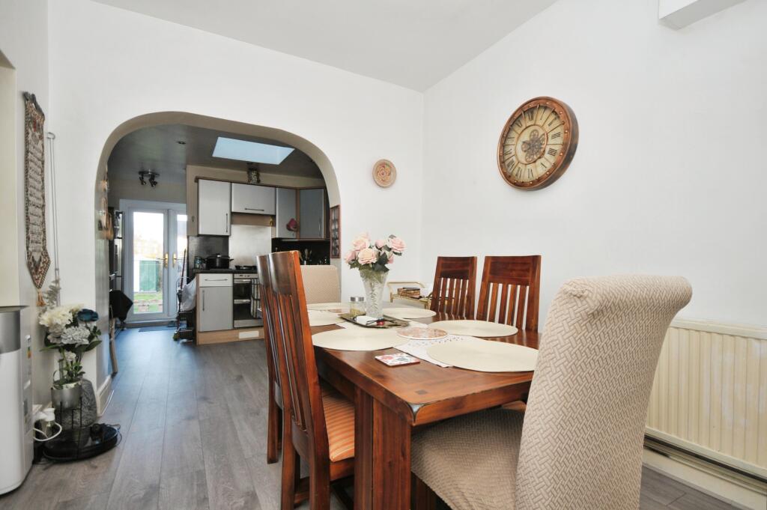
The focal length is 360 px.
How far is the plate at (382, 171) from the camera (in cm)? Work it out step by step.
Edges: (384, 158), (384, 188)
Physical size ≈ 29.0 cm
Apparent size = 188 − 158 = 30 px
Distance = focal length × physical size / apparent size = 360 × 29.0 / 30 = 348.0 cm
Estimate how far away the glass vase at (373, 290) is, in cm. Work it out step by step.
Edges: (374, 270), (370, 316)
Physical size ≈ 23.3 cm
Apparent size = √((374 − 370)² + (316 − 270)²) = 46 px
Distance = focal length × physical size / apparent size = 360 × 23.3 / 46 = 182.3 cm
